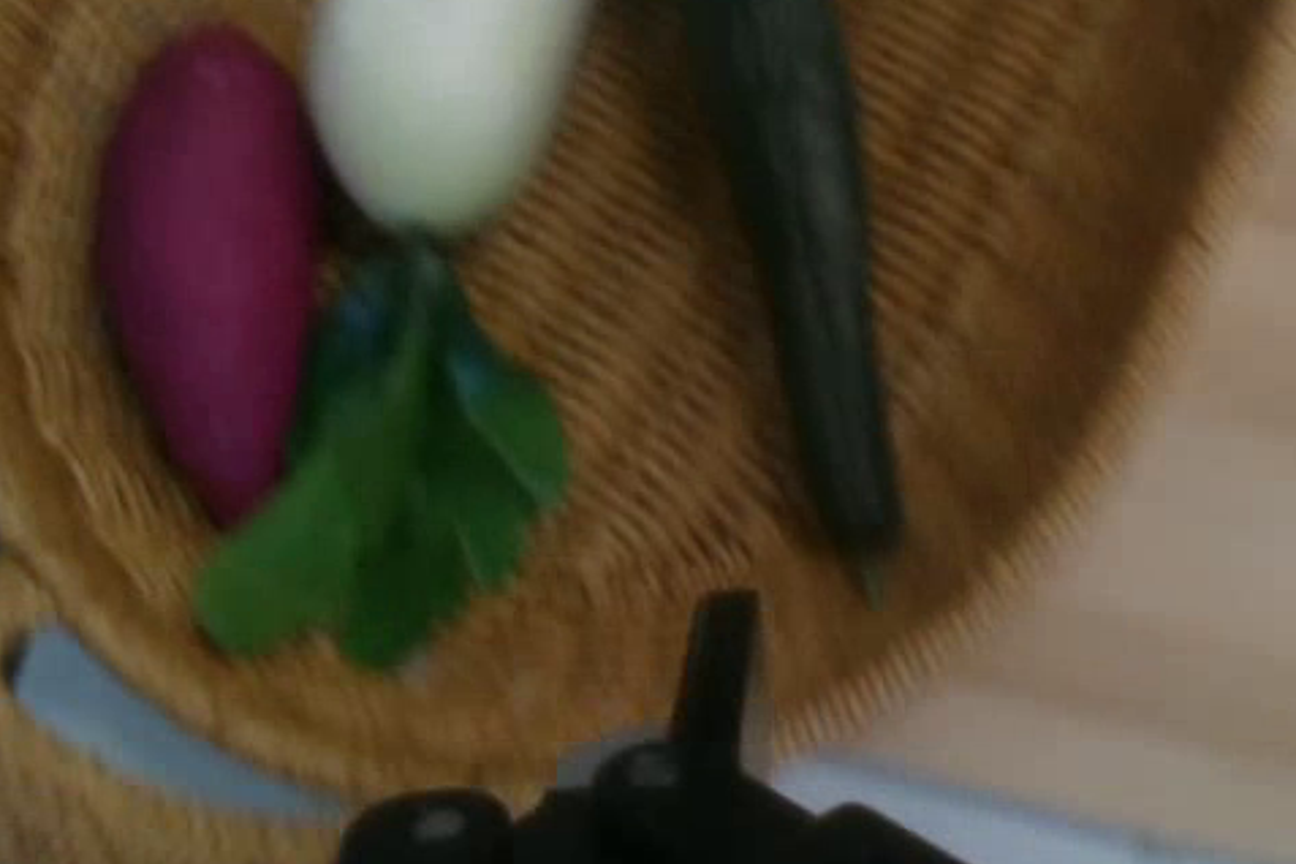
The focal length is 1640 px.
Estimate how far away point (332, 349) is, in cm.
37.3
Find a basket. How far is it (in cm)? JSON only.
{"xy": [1036, 267], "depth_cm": 38.6}
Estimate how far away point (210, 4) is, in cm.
40.3
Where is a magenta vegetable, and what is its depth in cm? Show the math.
Position in the image: (210, 283)
Edge pixels: (207, 25), (207, 512)
Apparent size = 512 - 25 = 487 px
Real size ~ 11.1 cm
Depth = focal length * real size / apparent size = 1640 * 11.1 / 487 = 37.4 cm
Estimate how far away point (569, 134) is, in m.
0.415
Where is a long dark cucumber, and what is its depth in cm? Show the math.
Position in the image: (764, 107)
Edge pixels: (714, 132), (858, 92)
Apparent size = sqrt((858 - 714)**2 + (132 - 92)**2) = 149 px
Real size ~ 3.4 cm
Depth = focal length * real size / apparent size = 1640 * 3.4 / 149 = 37.4 cm
